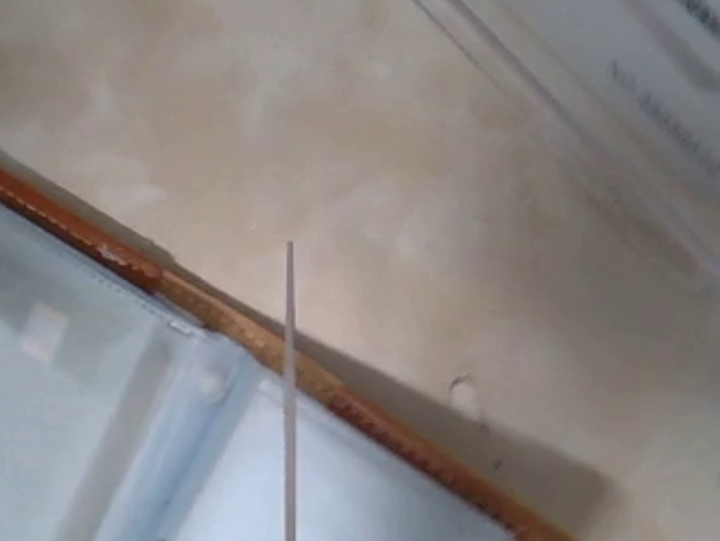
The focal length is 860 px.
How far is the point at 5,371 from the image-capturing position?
0.174m

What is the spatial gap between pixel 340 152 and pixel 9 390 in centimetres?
8.4

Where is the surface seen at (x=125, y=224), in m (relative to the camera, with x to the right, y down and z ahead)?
(-0.049, -0.010, 0.179)

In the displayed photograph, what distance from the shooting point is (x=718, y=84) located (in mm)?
140

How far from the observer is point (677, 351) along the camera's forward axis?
162 millimetres

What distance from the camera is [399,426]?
0.530 feet

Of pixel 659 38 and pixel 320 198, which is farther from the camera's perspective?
pixel 320 198

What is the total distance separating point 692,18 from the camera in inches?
5.39

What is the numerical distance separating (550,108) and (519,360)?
0.047 m

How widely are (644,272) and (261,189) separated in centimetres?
7.4

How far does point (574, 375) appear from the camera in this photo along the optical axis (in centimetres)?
16.5

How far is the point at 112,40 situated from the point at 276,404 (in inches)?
3.22

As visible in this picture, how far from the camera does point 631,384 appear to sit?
16.3 centimetres

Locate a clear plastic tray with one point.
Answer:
(683, 16)

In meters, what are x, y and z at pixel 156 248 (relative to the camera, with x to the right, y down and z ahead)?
(-0.043, -0.004, 0.178)

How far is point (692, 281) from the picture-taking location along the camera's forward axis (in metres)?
0.161

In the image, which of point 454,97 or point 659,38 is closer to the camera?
point 659,38
